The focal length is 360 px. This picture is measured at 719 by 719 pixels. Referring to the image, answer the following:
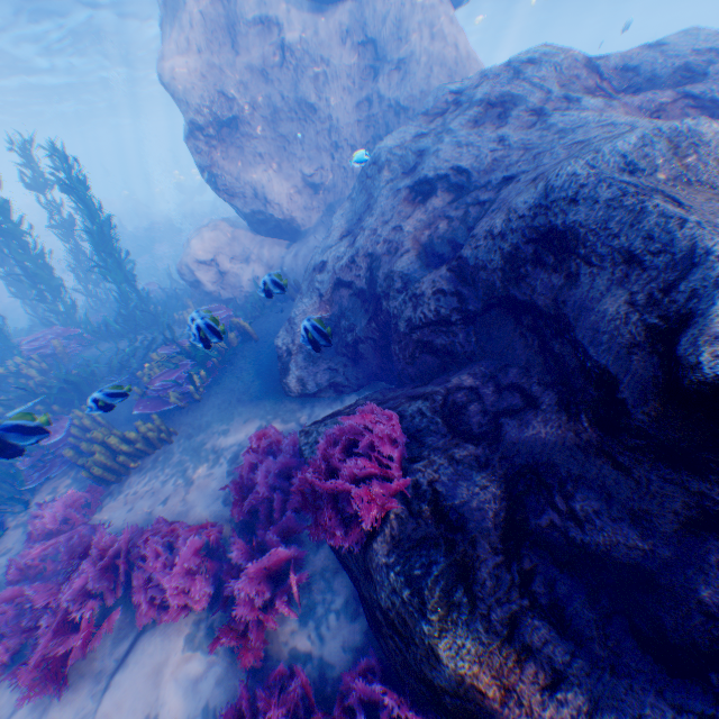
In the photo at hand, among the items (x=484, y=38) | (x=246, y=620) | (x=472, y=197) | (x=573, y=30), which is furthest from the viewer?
(x=573, y=30)

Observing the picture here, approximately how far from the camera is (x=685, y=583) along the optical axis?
2.72 m

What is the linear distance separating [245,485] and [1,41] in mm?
29933

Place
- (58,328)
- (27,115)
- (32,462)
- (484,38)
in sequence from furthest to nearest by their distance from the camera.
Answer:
(484,38) > (27,115) > (58,328) > (32,462)

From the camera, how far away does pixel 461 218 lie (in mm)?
5668

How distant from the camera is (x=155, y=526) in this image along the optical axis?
4.97 m

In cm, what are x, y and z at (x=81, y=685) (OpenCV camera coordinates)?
(-314, 368, 405)

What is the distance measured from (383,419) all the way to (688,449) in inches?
95.2

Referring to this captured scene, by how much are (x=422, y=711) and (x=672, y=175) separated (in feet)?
16.7

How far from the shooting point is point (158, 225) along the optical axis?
23.5m

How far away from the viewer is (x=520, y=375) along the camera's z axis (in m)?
4.14

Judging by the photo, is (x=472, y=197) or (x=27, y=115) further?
(x=27, y=115)

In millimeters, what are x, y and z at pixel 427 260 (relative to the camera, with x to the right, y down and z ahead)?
(1126, -1646, 5953)

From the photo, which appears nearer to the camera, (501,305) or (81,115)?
(501,305)

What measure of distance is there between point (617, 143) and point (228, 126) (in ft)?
34.1

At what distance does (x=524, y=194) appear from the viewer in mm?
3990

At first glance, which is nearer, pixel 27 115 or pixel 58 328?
pixel 58 328

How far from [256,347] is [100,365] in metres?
3.83

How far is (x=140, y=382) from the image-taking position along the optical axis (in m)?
9.05

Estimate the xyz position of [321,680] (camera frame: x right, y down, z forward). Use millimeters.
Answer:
(-368, 3138, 3518)

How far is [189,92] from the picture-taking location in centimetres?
951

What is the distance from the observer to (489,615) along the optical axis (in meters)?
2.75

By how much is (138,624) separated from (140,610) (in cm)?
13
